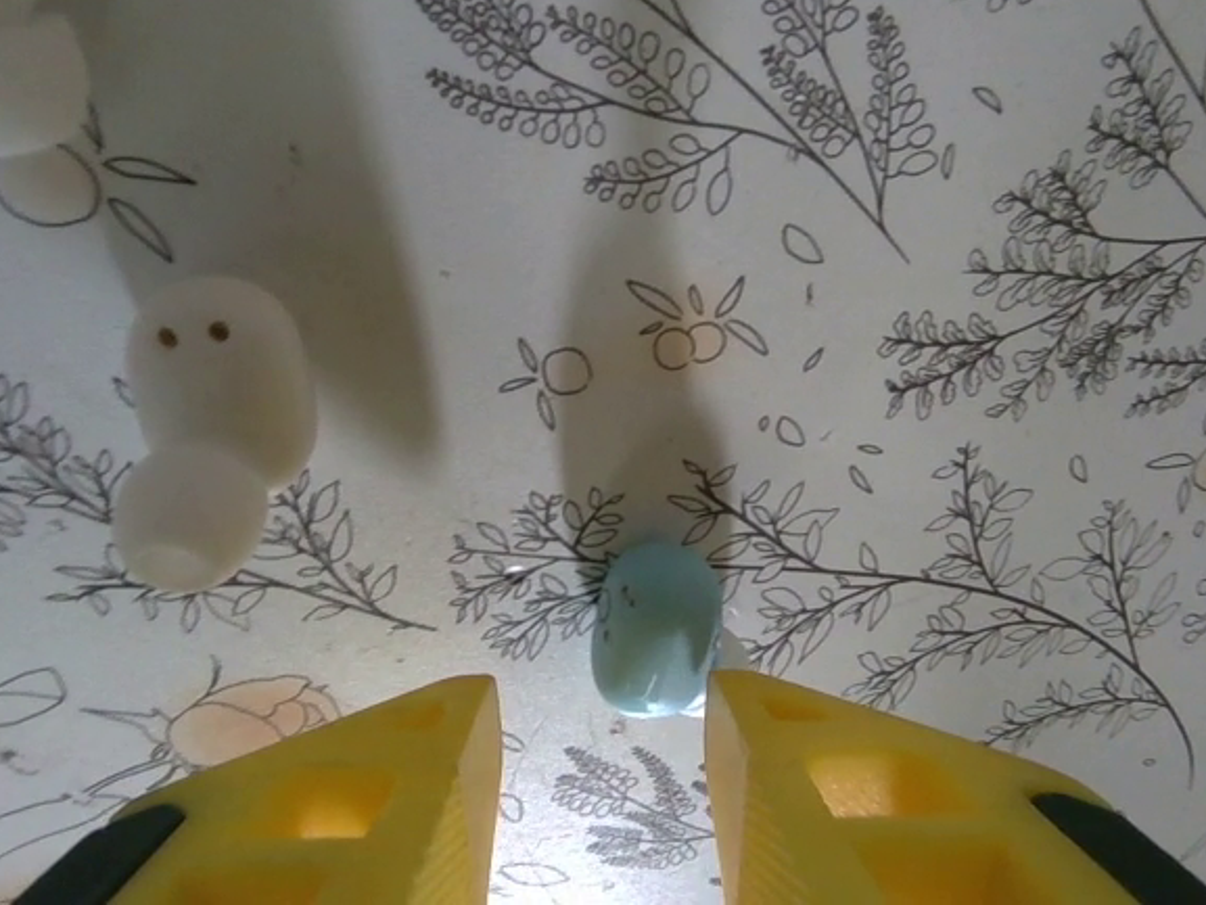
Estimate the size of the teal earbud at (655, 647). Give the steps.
True size ≈ 2.1 cm
Endpoints: (649, 715), (665, 540)
Size in the image = √((665 − 649)² + (715 − 540)²) = 176 px
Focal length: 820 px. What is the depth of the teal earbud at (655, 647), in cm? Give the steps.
Distance from the camera = focal length × true size / size in the image = 820 × 2.1 / 176 = 9.8 cm
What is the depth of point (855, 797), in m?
0.073
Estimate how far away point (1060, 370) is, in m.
0.112
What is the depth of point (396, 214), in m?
0.080
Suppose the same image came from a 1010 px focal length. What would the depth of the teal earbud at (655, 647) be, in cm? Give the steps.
Distance from the camera = focal length × true size / size in the image = 1010 × 2.1 / 176 = 12.1 cm
